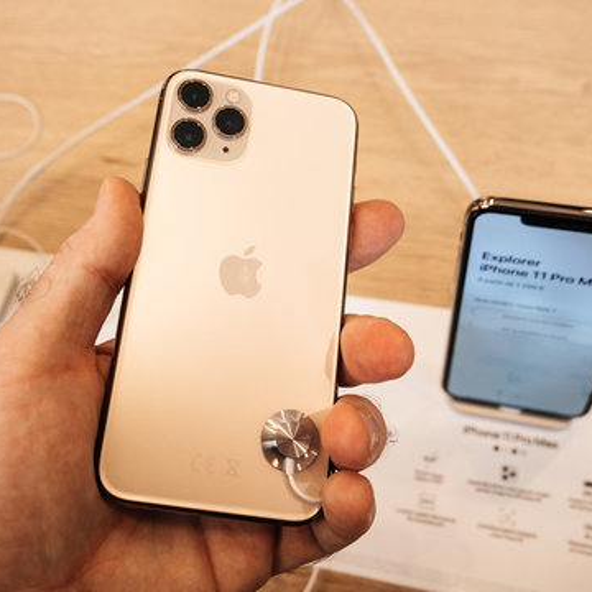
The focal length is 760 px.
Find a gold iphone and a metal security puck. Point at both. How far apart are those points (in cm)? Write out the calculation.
Gold iphone: pixel (232, 301), depth ≈ 28.1 cm
Metal security puck: pixel (290, 441), depth ≈ 26.2 cm
Gap across the image ≈ 5.2 cm
Depth gap = 28.1 - 26.2 = 1.9 cm
Total distance = √(gap across the image² + depth gap²) = √(5.2² + 1.9²) = 5.5 cm
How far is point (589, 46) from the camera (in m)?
0.396
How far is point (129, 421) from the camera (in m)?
0.265
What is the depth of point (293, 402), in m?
0.271
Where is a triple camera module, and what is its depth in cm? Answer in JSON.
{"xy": [209, 120], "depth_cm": 29.8}
